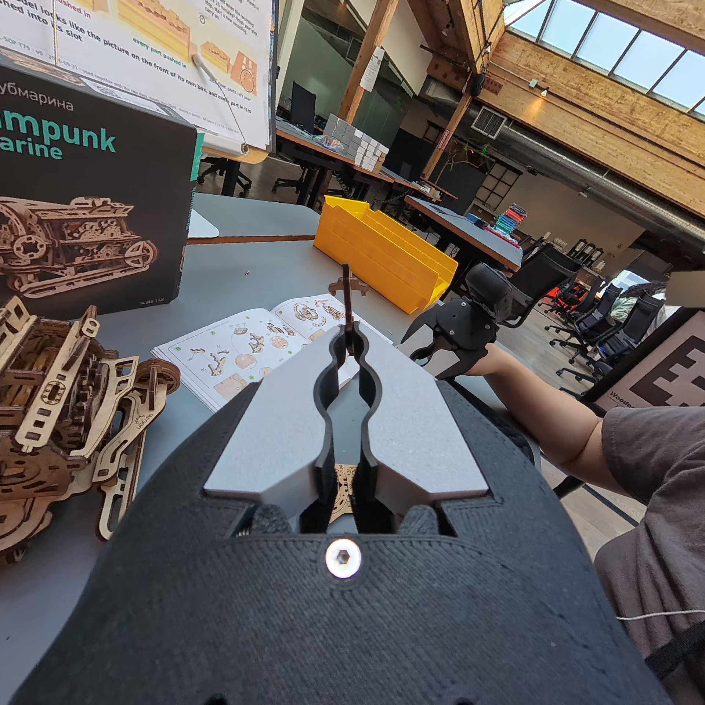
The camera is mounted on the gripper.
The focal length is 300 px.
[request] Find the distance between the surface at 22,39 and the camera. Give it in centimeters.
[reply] 22.3 cm
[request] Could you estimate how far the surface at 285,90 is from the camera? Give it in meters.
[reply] 4.710 m
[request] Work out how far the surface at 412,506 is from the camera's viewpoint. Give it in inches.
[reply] 2.6 in
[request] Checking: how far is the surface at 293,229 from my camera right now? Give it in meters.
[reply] 0.666 m
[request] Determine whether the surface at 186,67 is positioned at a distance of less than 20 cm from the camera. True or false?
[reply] false
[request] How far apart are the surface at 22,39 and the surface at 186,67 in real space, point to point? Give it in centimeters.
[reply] 14.4 cm
